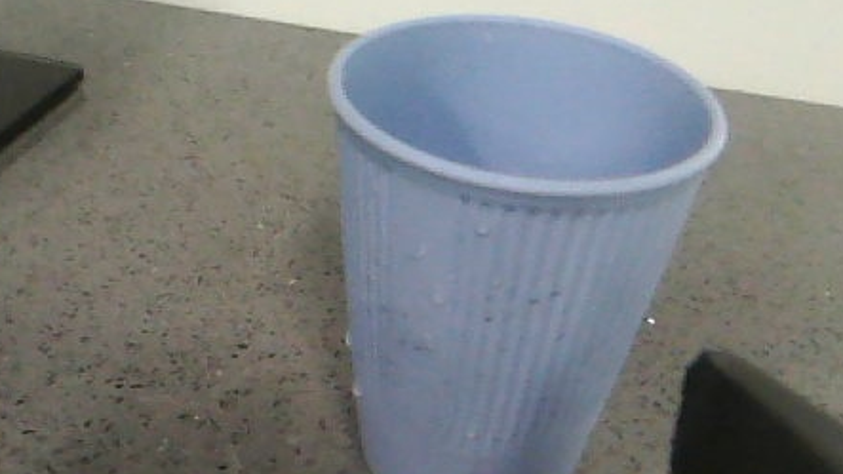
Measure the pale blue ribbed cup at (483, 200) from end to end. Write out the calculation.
True size ~ 11.9 cm
Edge pixels: (366, 455), (565, 25)
Size in pixels = sqrt((565 - 366)**2 + (455 - 25)**2) = 474 px
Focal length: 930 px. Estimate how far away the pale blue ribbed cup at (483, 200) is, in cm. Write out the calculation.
Depth = focal length * true size / size in pixels = 930 * 11.9 / 474 = 23.3 cm
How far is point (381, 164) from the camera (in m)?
0.177
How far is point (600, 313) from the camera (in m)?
0.186
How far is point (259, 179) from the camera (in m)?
0.370
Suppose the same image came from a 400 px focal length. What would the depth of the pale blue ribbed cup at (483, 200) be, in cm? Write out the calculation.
Depth = focal length * true size / size in pixels = 400 * 11.9 / 474 = 10.0 cm
